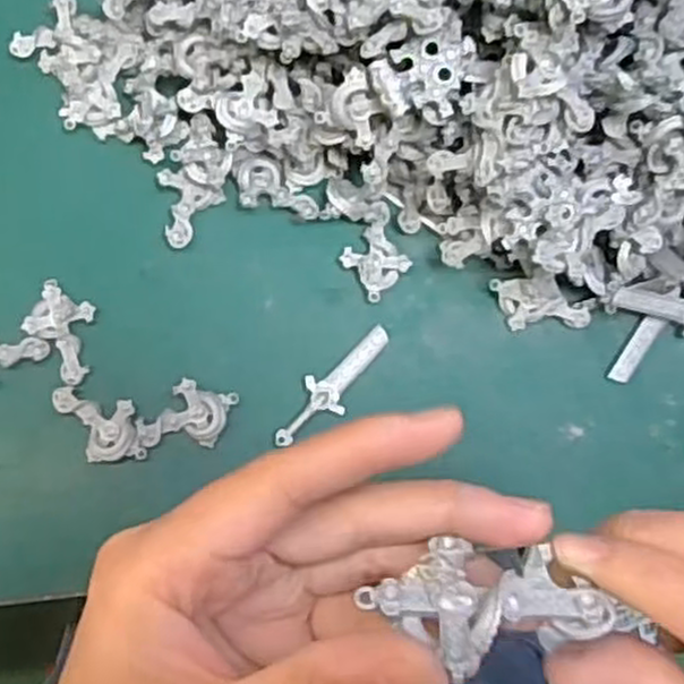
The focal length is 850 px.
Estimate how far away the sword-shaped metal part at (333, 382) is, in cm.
41.8
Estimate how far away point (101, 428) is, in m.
0.403
